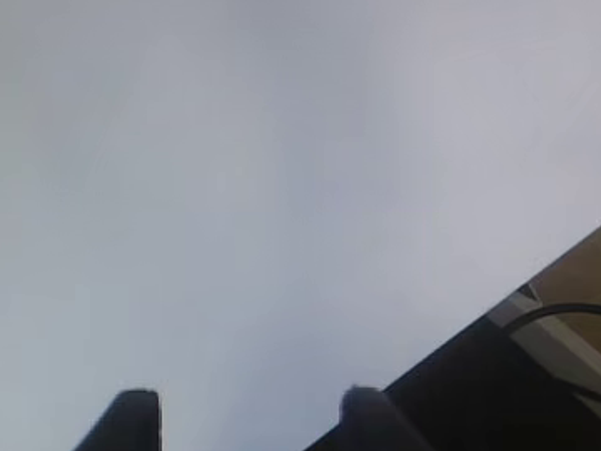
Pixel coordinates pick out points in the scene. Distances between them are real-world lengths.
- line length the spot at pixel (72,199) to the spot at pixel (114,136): 3.0 cm
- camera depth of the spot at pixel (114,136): 32.2 cm
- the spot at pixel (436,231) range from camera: 36.1 cm
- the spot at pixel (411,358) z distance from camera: 36.0 cm
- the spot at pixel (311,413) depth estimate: 34.9 cm
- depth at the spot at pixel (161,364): 33.1 cm
